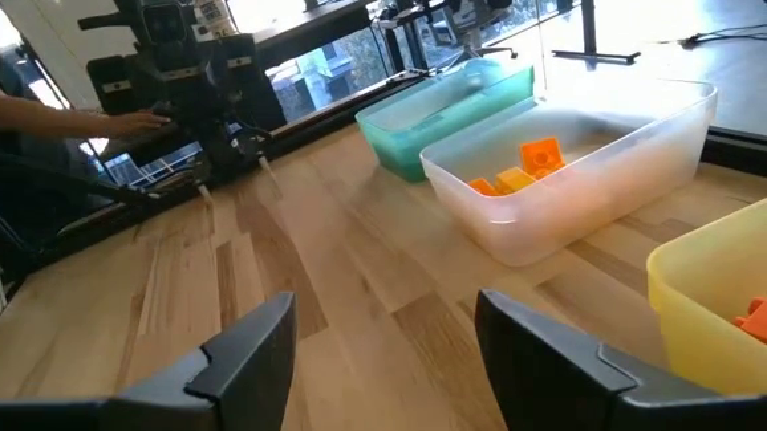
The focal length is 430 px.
> Left of the end effector or right of it, where's the orange block near 542,153?
right
> To grab the yellow bin near 709,265, do I steer left or right?
right
> Going 1 inch along the direction the fingers point: short of the yellow bin near 709,265 still? Yes or no?
Yes.
